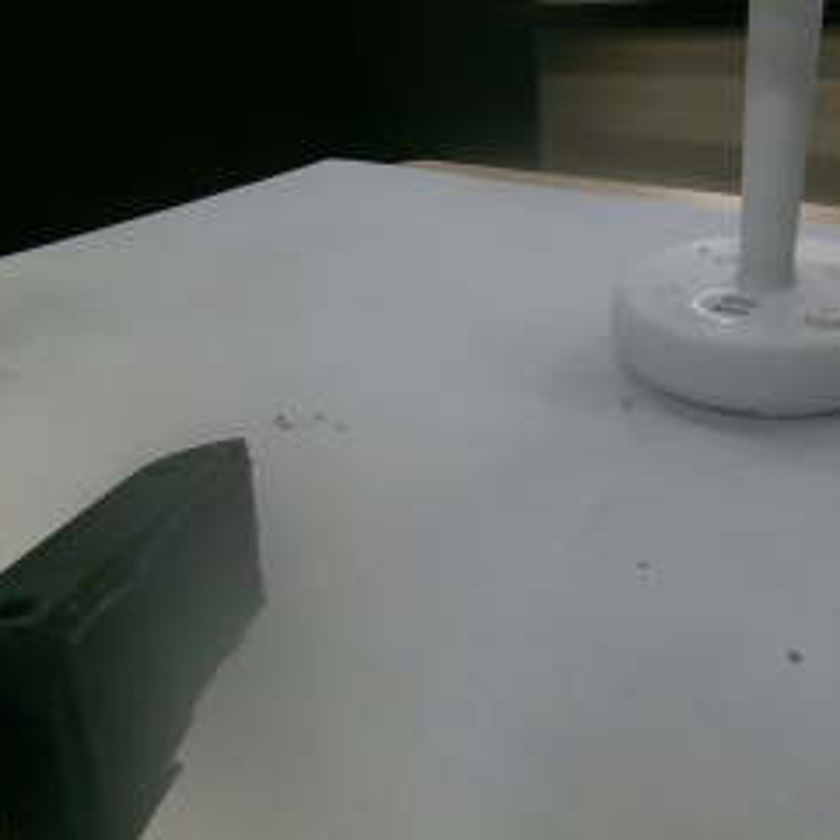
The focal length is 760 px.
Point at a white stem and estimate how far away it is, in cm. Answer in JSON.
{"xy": [771, 40], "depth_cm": 24.2}
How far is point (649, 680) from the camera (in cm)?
17.5
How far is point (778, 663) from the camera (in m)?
0.176
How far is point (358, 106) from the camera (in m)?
1.084
